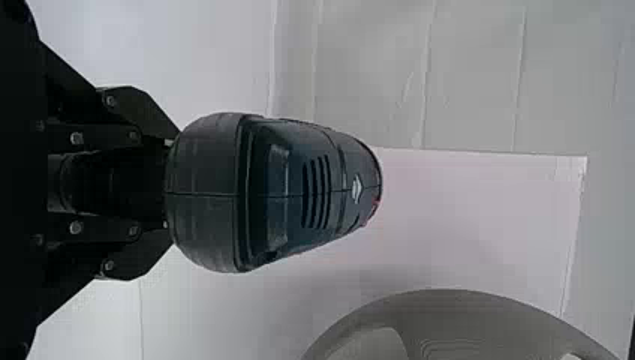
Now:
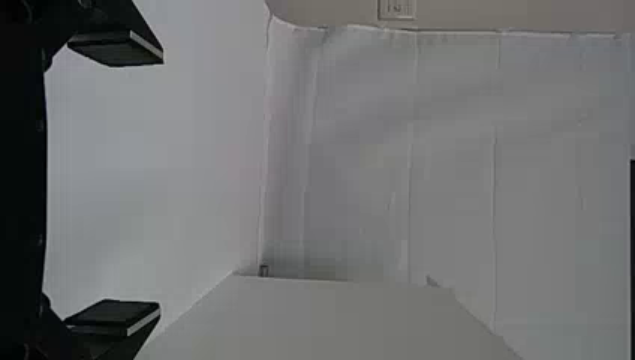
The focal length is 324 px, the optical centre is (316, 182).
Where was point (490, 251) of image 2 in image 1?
[509, 140]
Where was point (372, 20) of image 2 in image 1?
out of view
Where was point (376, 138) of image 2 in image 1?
[393, 17]
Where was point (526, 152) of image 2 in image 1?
[560, 30]
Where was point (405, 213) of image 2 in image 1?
[421, 100]
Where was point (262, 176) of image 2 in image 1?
[270, 58]
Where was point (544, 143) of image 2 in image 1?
[583, 19]
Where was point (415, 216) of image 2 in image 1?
[432, 103]
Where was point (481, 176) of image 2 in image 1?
[507, 58]
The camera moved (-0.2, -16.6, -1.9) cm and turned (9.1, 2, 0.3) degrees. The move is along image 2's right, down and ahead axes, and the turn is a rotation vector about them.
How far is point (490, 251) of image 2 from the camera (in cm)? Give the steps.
In image 1: (509, 140)
Lens distortion: small
With the camera's turn undone = (509, 140) rotated by (-9.1, -2, -0.3) degrees = (492, 191)
Shift in y = 191 − 251 = -60 px
Pixels from centre = 191 − 182 = 9 px
Depth = (focal length × move down − pixels from centre × move ahead) ÷ shift = (324 × (-16.6) − 9 × (-1.9)) ÷ (-60) = (-5378.4 − (-17.1)) ÷ (-60) = -5361.3 ÷ (-60) = 89.4 cm
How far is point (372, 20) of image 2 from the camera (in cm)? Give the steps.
In image 1: out of view, so can't triangulate
Estimated depth ≈ 101.6 cm
